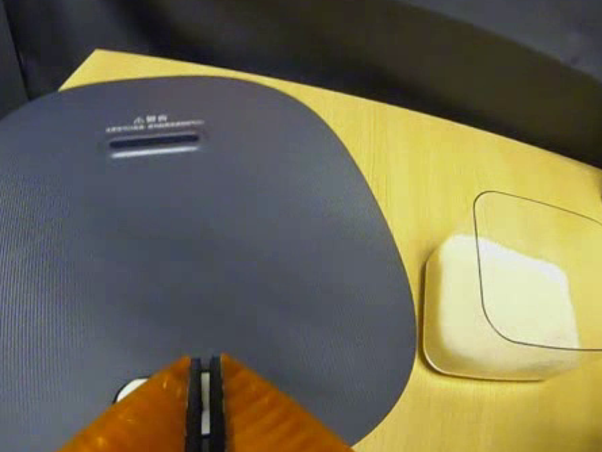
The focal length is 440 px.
In this image, the depth of the point at x=355, y=435 is roughly 14.7 cm.
The point at x=547, y=389 lies at roughly 35.7 cm from the camera.
The point at x=11, y=56 sits 59.6 cm from the camera.
Of the point at x=56, y=398 and the point at x=261, y=278, the camera is closer to the point at x=56, y=398.
Relative to the camera, the point at x=282, y=317 sits at a depth of 16.7 cm.
The estimated distance from the point at x=145, y=246 to the point at x=56, y=398 is 7.9 cm.
The camera is separated from the point at x=145, y=246 by 16.8 cm.
